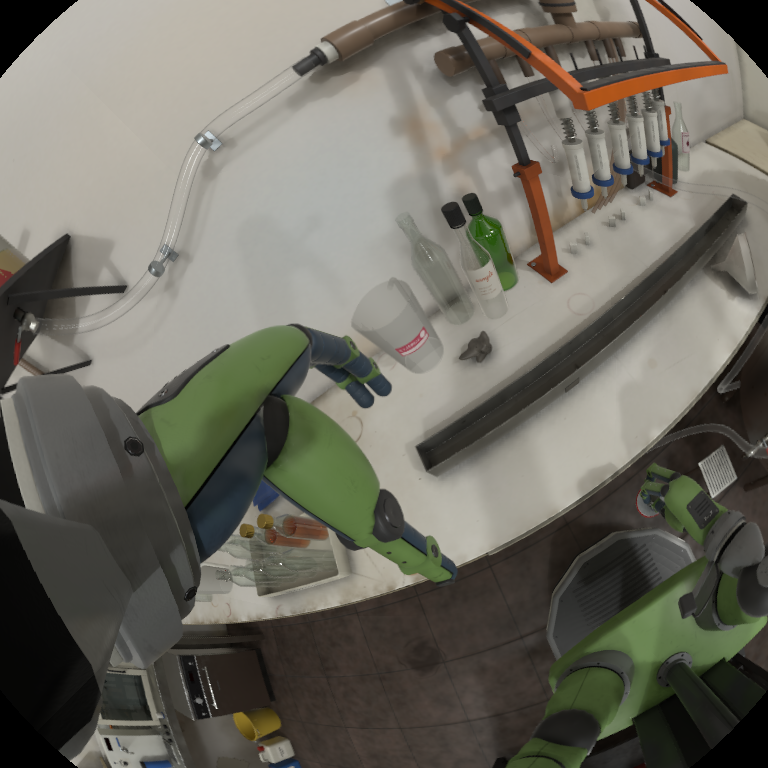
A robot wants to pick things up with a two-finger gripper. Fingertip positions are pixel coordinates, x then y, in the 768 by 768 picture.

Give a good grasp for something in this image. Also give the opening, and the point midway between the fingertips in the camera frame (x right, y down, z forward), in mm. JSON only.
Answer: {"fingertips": [[461, 364], [491, 339]], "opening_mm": 90, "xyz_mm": [205, -71, 630]}

